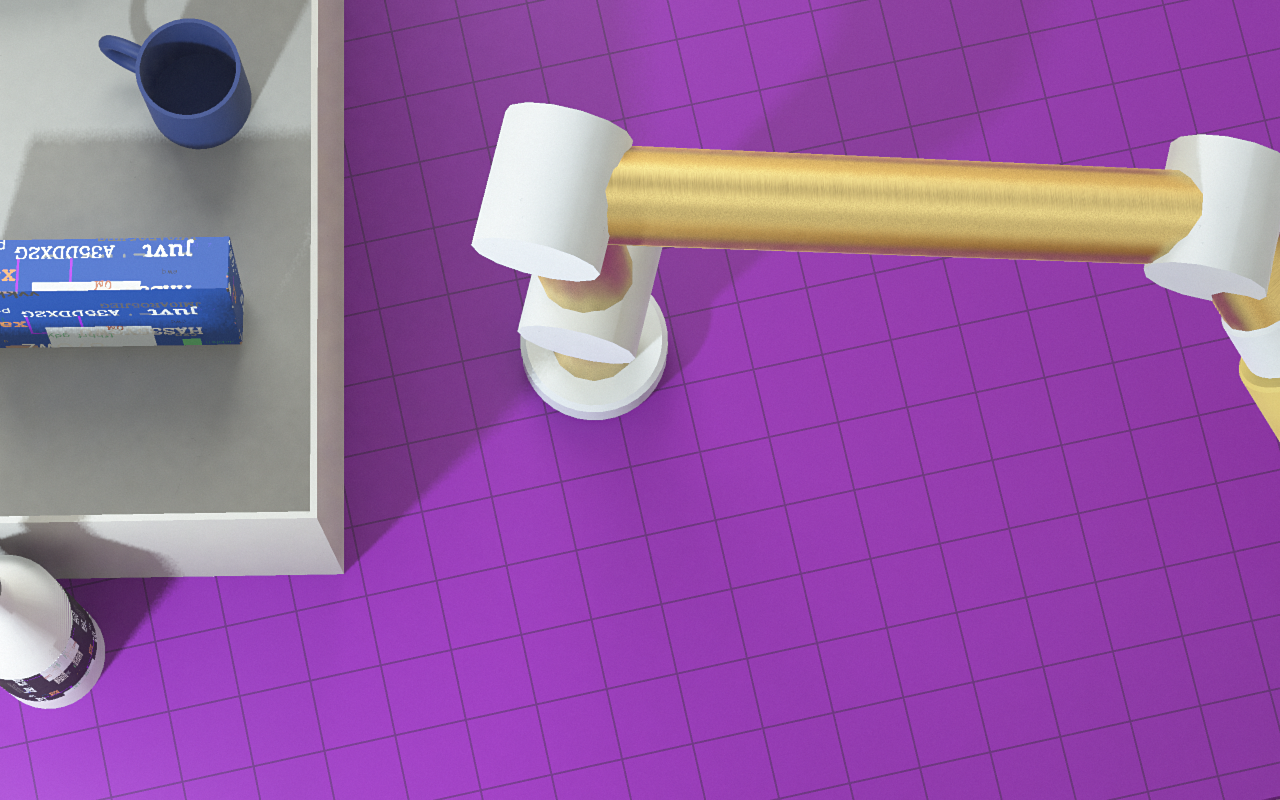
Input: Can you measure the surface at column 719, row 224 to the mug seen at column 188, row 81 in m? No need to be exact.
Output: about 0.6 m
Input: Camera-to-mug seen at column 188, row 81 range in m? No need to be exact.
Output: about 2.6 m
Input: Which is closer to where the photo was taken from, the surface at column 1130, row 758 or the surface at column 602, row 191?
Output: the surface at column 602, row 191
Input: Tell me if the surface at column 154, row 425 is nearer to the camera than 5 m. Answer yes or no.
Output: yes
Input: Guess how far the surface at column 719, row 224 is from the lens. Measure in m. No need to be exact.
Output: about 2.1 m
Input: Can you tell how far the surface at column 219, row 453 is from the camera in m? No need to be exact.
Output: about 2.5 m
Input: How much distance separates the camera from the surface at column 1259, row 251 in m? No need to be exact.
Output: about 2.2 m
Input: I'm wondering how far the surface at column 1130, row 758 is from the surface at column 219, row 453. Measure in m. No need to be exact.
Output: about 0.7 m
